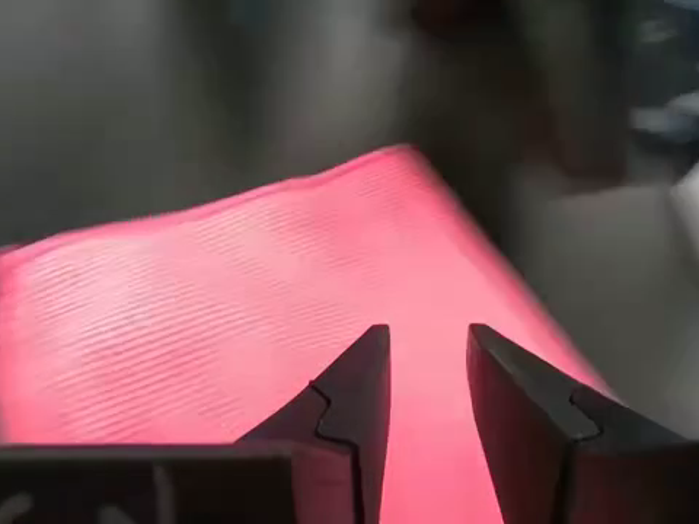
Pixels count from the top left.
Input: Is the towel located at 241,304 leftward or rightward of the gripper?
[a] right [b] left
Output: b
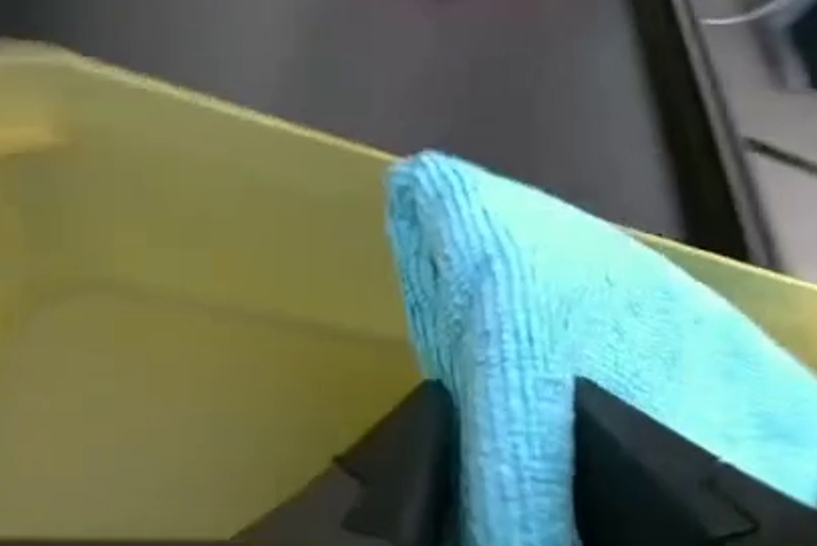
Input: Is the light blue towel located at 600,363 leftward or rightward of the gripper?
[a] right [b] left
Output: a
